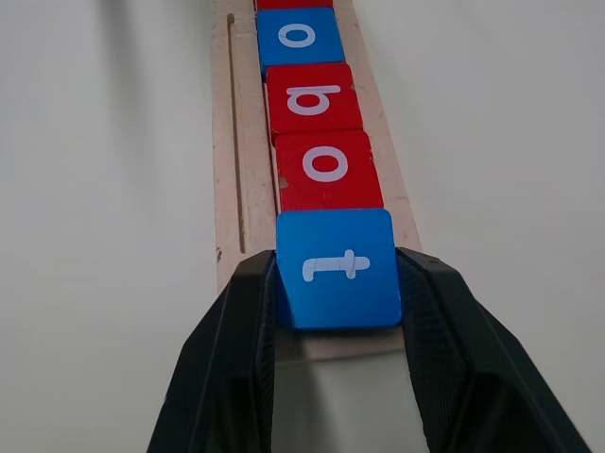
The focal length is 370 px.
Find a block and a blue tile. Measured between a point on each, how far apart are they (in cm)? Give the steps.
Block: pixel (337, 260), depth ≈ 8.9 cm
Blue tile: pixel (299, 35), depth ≈ 13.1 cm
Offset in the image plane ≈ 7.7 cm
Depth offset = 13.1 - 8.9 = 4.2 cm
Straight-line distance = √(offset in the image plane² + depth offset²) = √(7.7² + 4.2²) = 8.8 cm
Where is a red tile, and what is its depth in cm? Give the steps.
Position in the image: (326, 170)
Edges: (279, 173), (375, 168)
Span in the image = √((375 - 279)² + (173 - 168)²) = 96 px
Actual span ≈ 2.8 cm
Distance = focal length × actual span / span in the image = 370 × 2.8 / 96 = 10.8 cm
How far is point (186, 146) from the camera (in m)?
0.135
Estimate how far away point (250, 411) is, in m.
0.062
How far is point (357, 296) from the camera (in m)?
0.086
